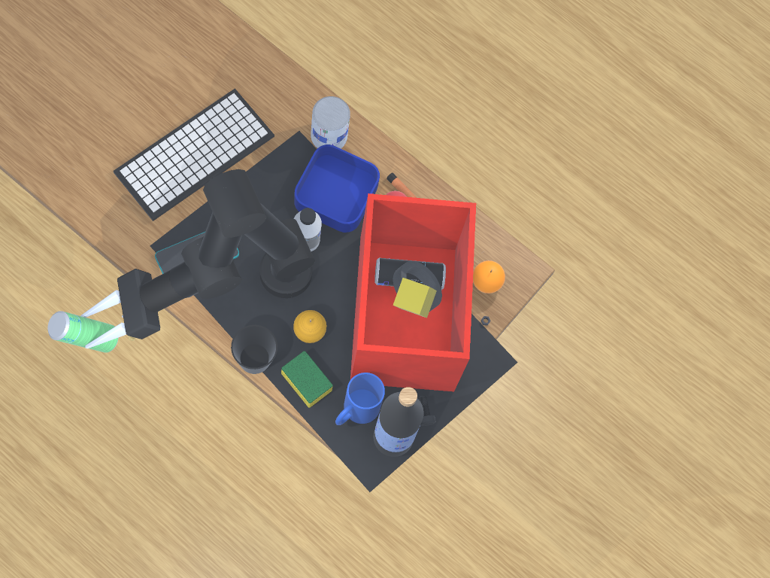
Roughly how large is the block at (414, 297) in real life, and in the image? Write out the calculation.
Physical size: about 6.6 cm
Opposite edges: (397, 291), (431, 303)
Size in the image = sqrt((431 - 397)^2 + (303 - 291)^2) = 36 px
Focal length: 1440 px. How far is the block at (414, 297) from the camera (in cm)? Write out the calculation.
Distance = focal length * physical size / size in the image = 1440 * 6.6 / 36 = 264.0 cm
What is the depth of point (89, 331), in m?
2.579
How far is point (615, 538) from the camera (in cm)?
359.6
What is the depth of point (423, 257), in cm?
283.2
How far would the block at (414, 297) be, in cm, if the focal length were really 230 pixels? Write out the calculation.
Distance = focal length * physical size / size in the image = 230 * 6.6 / 36 = 42.2 cm
